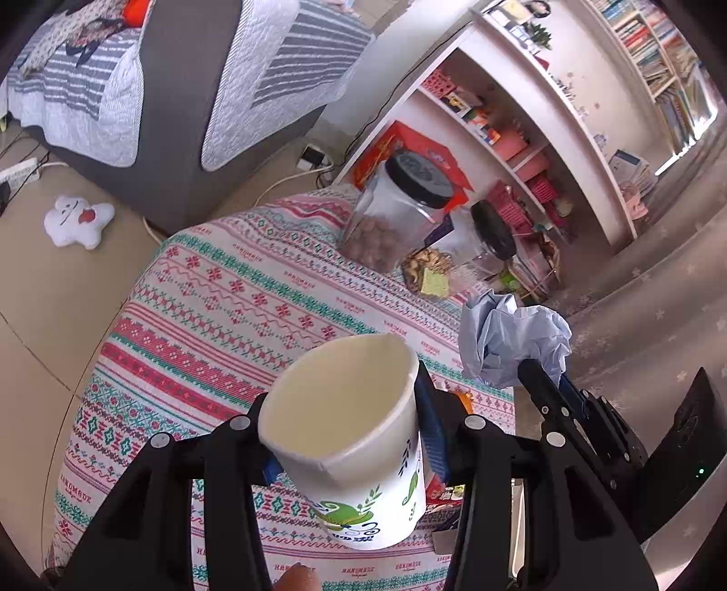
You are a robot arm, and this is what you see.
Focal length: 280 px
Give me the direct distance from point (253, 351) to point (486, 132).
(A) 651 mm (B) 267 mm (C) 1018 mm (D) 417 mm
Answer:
(C) 1018 mm
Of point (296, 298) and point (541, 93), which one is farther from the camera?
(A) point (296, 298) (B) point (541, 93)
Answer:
(B) point (541, 93)
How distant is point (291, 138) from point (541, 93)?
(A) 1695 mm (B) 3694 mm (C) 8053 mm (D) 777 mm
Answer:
(D) 777 mm
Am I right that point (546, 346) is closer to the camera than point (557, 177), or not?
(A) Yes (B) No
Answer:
(A) Yes
